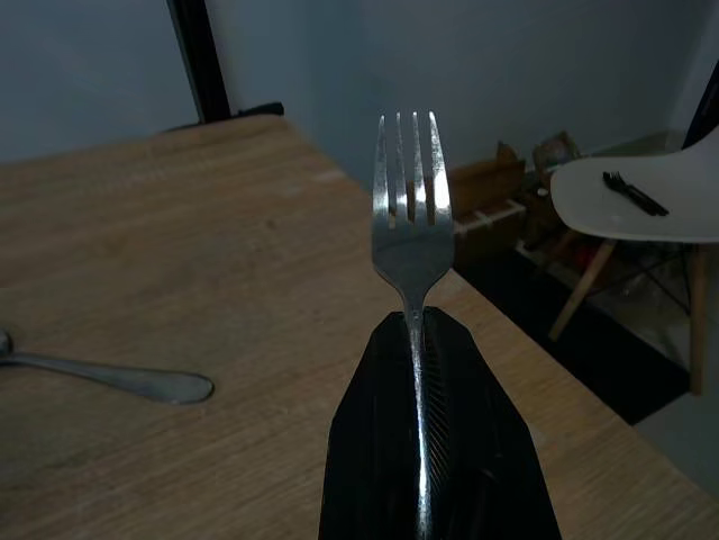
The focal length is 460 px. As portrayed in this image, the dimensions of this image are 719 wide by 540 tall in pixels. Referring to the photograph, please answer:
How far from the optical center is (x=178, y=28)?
0.741m

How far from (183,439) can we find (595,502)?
0.167 meters

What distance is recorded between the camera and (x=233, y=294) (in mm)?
275

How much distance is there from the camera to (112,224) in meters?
0.352

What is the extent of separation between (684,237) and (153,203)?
818 millimetres

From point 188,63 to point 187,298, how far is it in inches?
25.90

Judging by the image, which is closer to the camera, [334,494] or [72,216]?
[334,494]

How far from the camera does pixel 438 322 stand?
9.6cm

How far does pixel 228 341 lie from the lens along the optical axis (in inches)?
9.52

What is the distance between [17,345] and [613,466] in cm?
30.0

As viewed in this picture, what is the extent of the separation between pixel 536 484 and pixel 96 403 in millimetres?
216

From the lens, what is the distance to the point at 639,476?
0.571 feet

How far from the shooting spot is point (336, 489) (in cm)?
6.4

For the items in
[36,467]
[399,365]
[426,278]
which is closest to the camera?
[399,365]

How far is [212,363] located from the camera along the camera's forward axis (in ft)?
0.752

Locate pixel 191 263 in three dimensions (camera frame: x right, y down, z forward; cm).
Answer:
(-11.4, -0.1, 30.4)

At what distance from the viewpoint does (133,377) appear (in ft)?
0.735

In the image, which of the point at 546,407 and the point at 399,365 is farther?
the point at 546,407

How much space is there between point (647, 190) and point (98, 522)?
1.018 m

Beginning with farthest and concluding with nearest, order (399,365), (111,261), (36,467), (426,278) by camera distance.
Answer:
(111,261) → (36,467) → (426,278) → (399,365)

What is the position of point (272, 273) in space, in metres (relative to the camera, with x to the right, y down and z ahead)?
(-0.057, 0.006, 0.288)

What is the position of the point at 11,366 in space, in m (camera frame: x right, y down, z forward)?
(-0.185, 0.054, 0.238)

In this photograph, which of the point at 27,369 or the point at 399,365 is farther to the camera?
the point at 27,369
